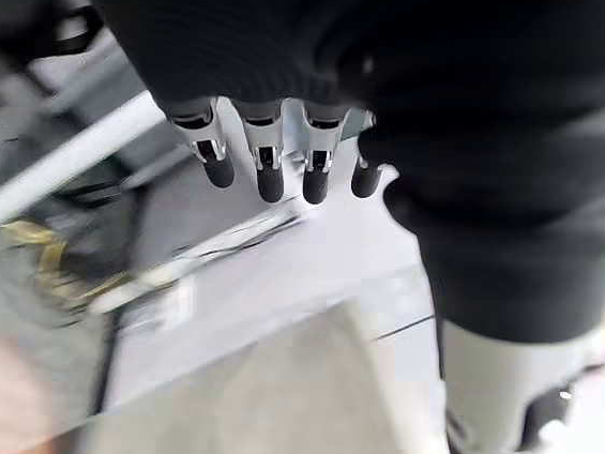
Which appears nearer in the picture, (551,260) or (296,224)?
(551,260)

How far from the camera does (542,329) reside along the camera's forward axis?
0.07 meters

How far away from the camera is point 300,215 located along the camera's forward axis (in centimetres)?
88.9

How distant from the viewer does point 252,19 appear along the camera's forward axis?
6.6 cm

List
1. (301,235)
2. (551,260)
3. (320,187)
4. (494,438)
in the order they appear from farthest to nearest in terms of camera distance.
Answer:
(301,235)
(320,187)
(494,438)
(551,260)

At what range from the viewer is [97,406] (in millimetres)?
768

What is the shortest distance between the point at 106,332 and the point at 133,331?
0.09m

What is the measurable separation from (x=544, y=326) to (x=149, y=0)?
9.9 cm

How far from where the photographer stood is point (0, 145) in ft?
2.67

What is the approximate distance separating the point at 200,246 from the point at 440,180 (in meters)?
0.94

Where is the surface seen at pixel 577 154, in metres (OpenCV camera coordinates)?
(0.041, -0.011, 0.051)

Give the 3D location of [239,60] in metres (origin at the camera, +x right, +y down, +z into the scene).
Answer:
(-0.014, -0.037, 0.077)

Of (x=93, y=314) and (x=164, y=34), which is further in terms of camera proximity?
(x=93, y=314)

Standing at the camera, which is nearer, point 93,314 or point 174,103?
point 174,103

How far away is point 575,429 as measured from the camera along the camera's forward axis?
1.452ft

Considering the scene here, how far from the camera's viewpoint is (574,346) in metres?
0.07

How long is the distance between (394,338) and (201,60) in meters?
0.60

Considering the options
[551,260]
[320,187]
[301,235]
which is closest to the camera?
[551,260]

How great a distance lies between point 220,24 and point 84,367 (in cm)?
97.4

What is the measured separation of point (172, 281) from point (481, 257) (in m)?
0.94

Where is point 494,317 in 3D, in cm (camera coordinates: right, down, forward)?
(4.1, 1.9, 7.1)

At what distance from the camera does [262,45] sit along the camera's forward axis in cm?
7.2

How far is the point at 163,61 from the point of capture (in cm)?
8.0
